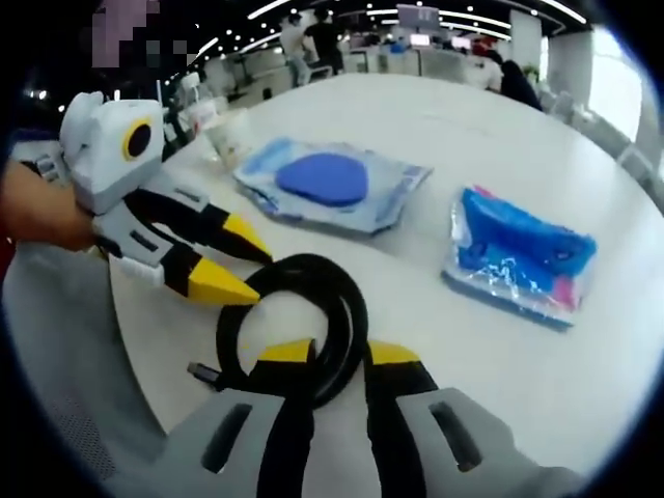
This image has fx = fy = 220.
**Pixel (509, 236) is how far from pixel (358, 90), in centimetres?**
Approximately 63.7 cm.

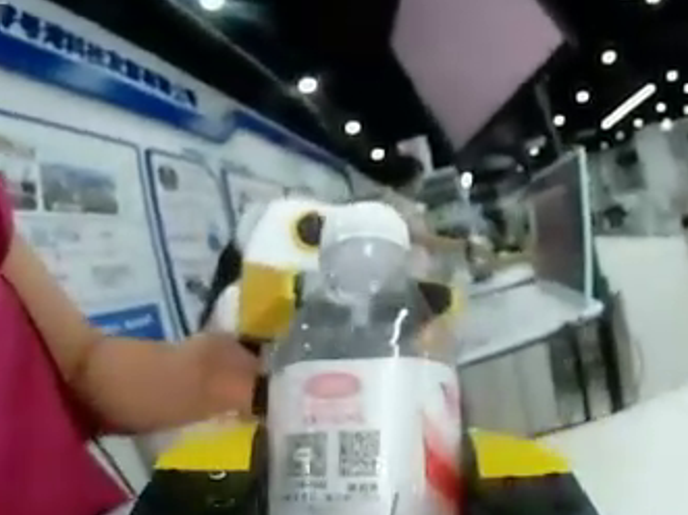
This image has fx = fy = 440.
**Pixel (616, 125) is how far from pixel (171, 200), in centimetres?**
Approximately 493.2 cm.

